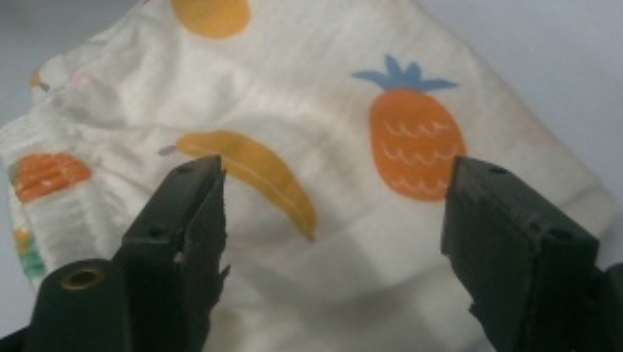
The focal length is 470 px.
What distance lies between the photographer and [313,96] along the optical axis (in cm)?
14.0

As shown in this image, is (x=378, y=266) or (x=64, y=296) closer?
(x=64, y=296)

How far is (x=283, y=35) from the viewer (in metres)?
0.14

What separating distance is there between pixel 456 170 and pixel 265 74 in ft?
0.23

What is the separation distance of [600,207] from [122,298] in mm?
127

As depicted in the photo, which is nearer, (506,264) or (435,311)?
(506,264)

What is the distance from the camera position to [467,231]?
0.292 ft

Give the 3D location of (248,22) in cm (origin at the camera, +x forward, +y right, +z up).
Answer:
(14.5, -2.0, 4.8)

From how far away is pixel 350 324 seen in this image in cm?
12.8

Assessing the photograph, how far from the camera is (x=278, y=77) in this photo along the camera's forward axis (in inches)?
5.58

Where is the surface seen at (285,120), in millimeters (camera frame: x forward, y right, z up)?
(140, -8, 16)

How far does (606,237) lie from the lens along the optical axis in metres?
0.13

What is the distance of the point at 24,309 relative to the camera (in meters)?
0.16

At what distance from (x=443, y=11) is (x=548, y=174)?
0.07m

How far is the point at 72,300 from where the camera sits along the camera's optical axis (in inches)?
2.40

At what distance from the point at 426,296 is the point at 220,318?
0.06 metres

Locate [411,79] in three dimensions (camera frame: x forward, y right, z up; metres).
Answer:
(0.139, 0.029, 0.028)

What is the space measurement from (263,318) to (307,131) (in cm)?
5.4

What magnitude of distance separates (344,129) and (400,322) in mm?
56

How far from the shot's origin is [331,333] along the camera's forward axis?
127mm
